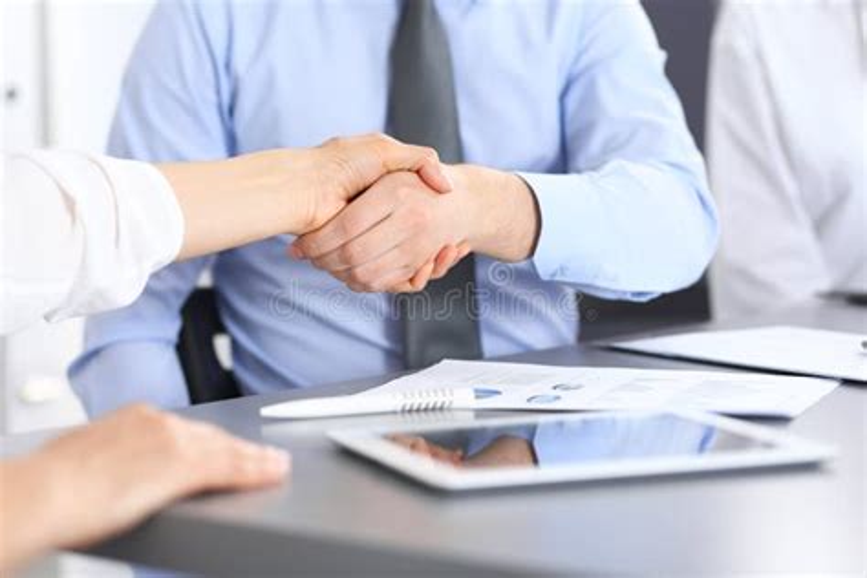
(1) What would a ruler say the white paper document near 615,390 is, lengthwise in inches? Leave out the unit.
Solution: 11.5
(2) What's the overall length of the tablet computer near 575,449 in inches? Leave out the unit.
Solution: 10.0
(3) Hey, how wide's the shirt cuff near 114,227 in inches? Leave out the unit.
Solution: 3.4
(4) From where this photo was taken, how far away is the shirt cuff near 114,227 in inches? Leave out the unit.
Solution: 47.6
(5) What's farther from the viewpoint: the tablet computer near 575,449 or the white paper document near 615,390?
Solution: white paper document
